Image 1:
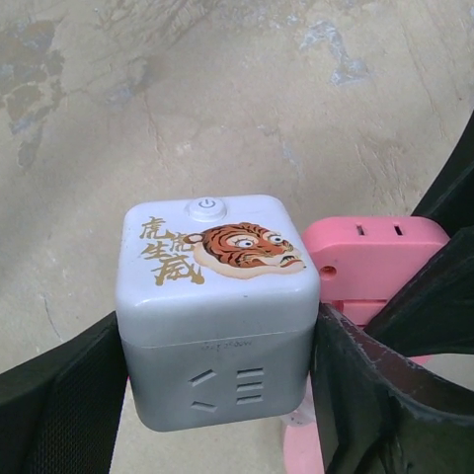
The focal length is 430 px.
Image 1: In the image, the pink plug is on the right.
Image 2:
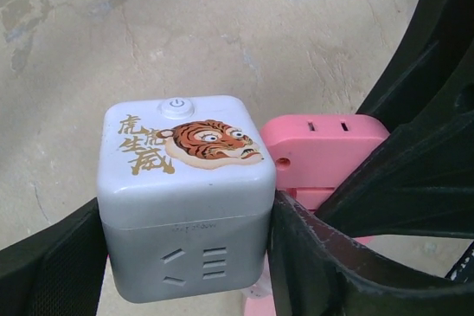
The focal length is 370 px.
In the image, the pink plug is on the right.
